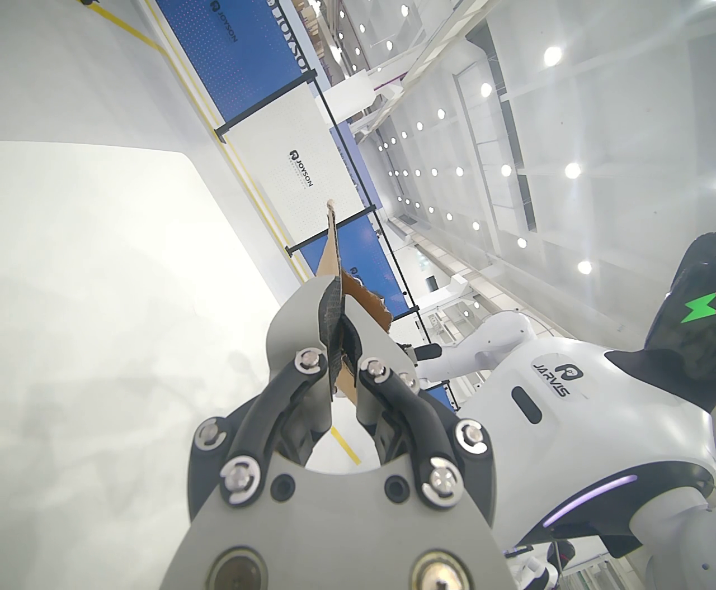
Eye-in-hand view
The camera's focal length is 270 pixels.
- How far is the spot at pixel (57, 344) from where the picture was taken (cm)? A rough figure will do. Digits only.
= 24
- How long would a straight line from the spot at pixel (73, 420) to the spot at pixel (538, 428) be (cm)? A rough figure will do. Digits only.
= 55
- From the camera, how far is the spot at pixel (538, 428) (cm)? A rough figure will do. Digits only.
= 37
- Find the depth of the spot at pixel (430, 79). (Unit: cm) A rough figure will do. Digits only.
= 547
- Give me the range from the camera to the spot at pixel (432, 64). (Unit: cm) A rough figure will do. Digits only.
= 486
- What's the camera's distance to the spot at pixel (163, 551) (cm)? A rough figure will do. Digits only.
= 24
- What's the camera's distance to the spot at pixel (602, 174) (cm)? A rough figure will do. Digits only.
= 335
